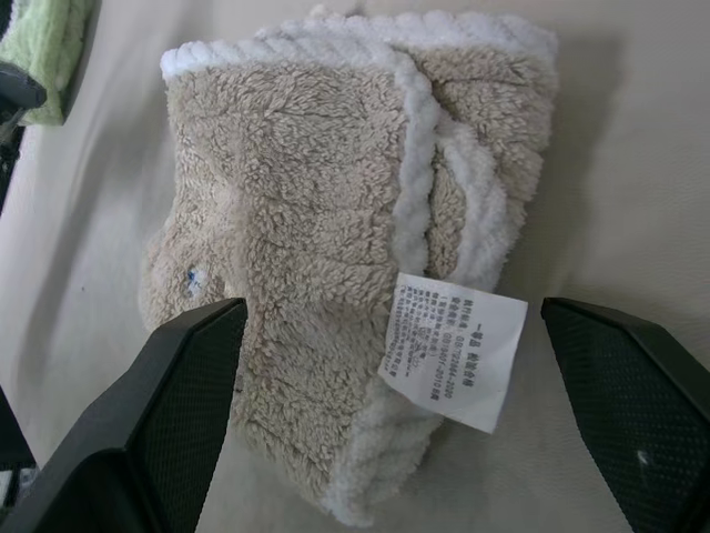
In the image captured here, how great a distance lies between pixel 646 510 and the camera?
6.7 cm

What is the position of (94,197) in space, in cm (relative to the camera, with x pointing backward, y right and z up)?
(-32.6, -19.1, 5.2)

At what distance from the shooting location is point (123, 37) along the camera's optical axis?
35.3cm

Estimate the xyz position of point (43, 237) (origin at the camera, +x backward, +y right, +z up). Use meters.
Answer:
(-0.393, -0.278, 0.027)

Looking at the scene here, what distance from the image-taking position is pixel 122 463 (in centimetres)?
5.5

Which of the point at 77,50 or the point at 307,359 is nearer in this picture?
the point at 307,359

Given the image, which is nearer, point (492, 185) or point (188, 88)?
point (492, 185)

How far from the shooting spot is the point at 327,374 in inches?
4.00

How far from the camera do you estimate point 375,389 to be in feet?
0.31

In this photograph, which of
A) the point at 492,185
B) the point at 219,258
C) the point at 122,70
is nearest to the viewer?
the point at 492,185

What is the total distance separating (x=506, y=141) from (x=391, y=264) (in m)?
0.04

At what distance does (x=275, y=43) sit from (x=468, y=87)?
5.8 cm

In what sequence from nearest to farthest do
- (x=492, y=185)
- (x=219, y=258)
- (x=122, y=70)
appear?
(x=492, y=185) < (x=219, y=258) < (x=122, y=70)

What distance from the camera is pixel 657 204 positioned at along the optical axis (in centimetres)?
9.2

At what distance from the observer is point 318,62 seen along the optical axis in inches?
4.51

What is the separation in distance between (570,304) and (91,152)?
0.38 metres

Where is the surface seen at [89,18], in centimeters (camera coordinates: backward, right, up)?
(-42.6, -25.7, 24.5)

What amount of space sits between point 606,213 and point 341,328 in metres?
0.06

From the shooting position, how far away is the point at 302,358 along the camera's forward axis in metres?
0.11

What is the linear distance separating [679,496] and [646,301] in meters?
0.04

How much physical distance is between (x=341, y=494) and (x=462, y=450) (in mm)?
31

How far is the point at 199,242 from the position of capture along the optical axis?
137 millimetres
